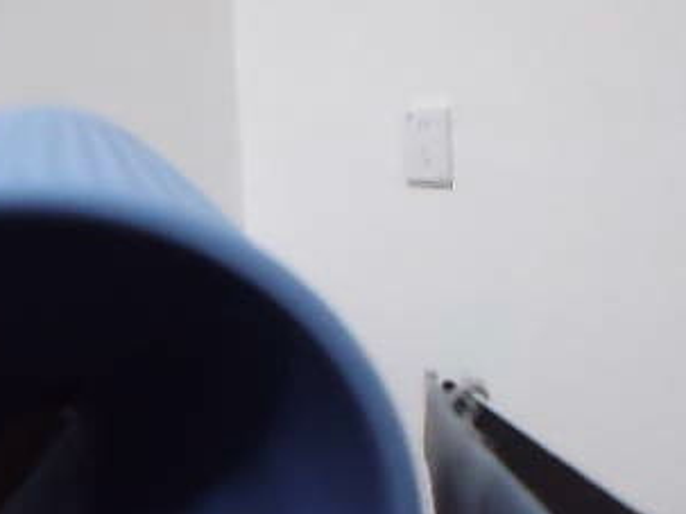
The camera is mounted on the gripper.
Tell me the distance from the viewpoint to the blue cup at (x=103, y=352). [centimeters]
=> 17.3 cm or so.
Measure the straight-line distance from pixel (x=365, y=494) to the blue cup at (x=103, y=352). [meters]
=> Around 0.073 m, point to point.
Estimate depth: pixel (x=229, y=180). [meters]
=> I'd estimate 1.401 m.
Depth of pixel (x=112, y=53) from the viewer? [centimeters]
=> Close to 126.5 cm.
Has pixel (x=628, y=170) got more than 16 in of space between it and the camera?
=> Yep.
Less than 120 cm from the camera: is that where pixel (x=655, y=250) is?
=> Yep.
